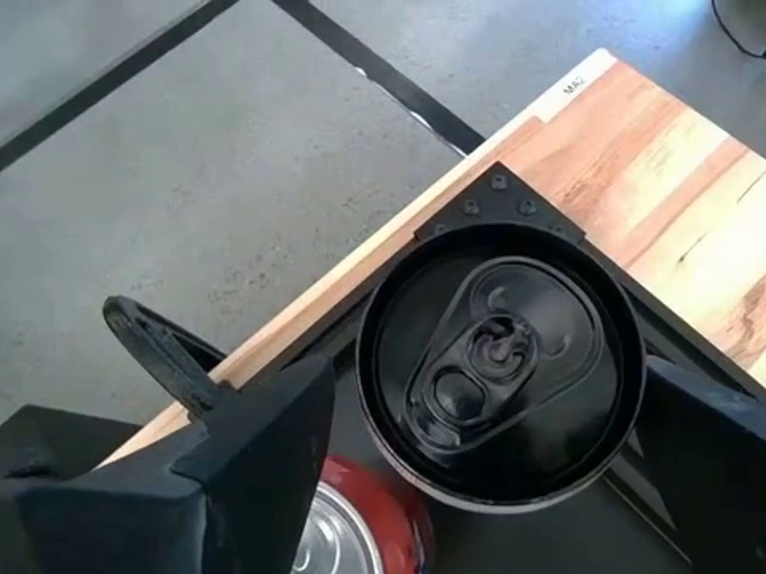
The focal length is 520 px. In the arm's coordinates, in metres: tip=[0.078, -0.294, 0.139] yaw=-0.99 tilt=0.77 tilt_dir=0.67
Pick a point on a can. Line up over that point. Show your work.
Can: at (366, 536)
Going straight down, the gripper lands at: (484, 375)
Gap right in the picture ≈ -0.029 m
Gap up in the picture ≈ -0.033 m
Picture right, in the arm's axes = (cos(yaw), sin(yaw)) = (cos(-0.99), sin(-0.99)) = (0.549, -0.836)
Picture up, in the arm's axes = (-sin(yaw), cos(yaw)) = (0.836, 0.549)
Move = gap right * picture right + gap up * picture up = -0.029 * (0.549, -0.836) + (-0.033) * (0.836, 0.549) = (-0.044, 0.006) m
Goal = tip + move = (0.078, -0.294) + (-0.044, 0.006) = (0.034, -0.288) m
Length of the move = sqrt((-0.044)^2 + 0.006^2) = 0.044 m
Already lined up (within 0.02 m)? 0.044 >= 0.02, so no
